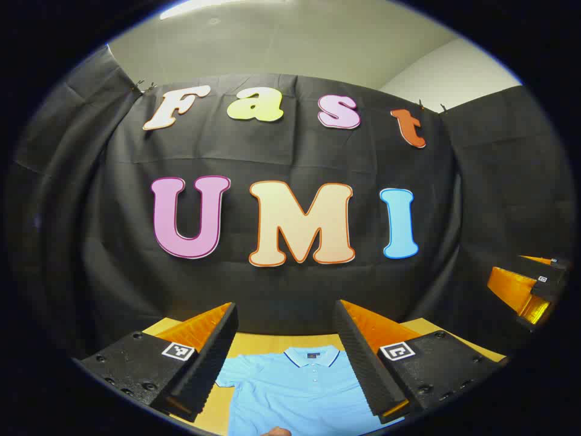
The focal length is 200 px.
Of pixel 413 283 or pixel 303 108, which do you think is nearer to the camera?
pixel 413 283

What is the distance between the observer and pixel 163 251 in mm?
566

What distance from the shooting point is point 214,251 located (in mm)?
577

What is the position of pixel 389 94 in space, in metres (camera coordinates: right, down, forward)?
(0.573, -0.809, 0.789)

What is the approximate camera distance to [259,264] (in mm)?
580

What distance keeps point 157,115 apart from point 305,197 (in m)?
0.900

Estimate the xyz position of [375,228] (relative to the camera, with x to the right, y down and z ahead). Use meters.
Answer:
(0.286, 0.040, 0.605)

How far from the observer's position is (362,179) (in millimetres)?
639

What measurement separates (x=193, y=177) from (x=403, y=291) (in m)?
0.903

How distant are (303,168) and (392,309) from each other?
687 millimetres

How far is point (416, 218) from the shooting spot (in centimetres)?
61.5

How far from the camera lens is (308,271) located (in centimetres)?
58.3

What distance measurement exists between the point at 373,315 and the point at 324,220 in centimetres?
49.8

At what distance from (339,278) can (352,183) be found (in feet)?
1.191

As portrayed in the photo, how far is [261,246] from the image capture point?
0.585m

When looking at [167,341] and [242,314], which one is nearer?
[167,341]

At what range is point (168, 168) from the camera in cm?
61.5

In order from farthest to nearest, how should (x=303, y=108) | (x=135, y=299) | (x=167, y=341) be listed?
(x=303, y=108)
(x=135, y=299)
(x=167, y=341)

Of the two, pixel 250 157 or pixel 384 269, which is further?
pixel 250 157

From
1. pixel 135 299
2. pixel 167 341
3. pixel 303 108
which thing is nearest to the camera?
pixel 167 341

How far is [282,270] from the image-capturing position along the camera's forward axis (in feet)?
1.906

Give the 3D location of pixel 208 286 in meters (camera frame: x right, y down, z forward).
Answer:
(-0.274, 0.258, 0.569)

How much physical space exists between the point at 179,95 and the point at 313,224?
1.040 m
